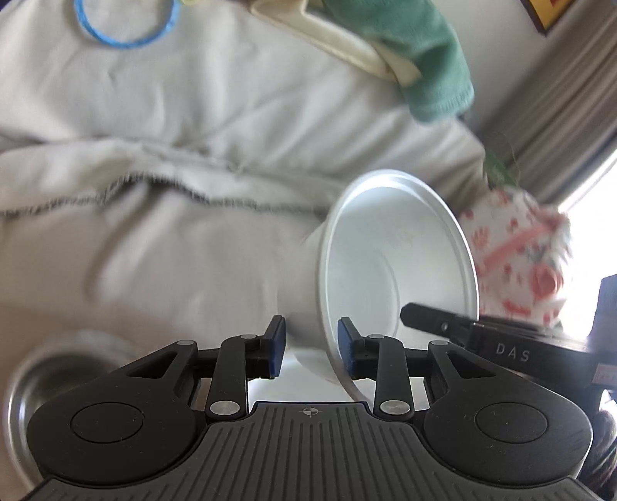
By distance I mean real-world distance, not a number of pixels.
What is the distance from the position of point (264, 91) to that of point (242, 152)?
0.115 m

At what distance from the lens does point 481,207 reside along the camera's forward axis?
61.4 cm

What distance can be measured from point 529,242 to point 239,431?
70.5 cm

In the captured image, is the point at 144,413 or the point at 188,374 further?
the point at 188,374

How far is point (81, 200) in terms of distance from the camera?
0.287 metres

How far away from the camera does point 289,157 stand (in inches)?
19.91

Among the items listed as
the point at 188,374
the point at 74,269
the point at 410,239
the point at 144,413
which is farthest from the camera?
the point at 74,269

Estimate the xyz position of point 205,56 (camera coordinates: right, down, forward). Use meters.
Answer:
(-0.140, -0.268, 0.304)

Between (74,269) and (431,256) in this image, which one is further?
(74,269)

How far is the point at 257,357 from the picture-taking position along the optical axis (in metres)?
0.093

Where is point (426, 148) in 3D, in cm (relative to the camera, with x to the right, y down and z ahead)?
(26.3, -23.9, 58.0)

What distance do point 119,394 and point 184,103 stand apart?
409 mm

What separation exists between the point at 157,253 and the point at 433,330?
0.307 metres

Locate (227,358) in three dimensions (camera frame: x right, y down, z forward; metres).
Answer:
(-0.025, 0.032, 0.083)

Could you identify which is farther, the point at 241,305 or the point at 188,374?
the point at 241,305

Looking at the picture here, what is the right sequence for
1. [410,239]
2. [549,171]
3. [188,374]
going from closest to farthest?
[188,374]
[410,239]
[549,171]

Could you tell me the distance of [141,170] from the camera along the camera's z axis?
0.321m

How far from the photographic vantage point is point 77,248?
25.9 centimetres

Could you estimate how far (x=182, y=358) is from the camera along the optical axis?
0.261ft

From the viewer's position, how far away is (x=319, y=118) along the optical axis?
45.2 cm

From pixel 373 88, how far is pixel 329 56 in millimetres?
107

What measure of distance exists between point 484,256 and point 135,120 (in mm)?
737

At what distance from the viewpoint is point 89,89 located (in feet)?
0.861
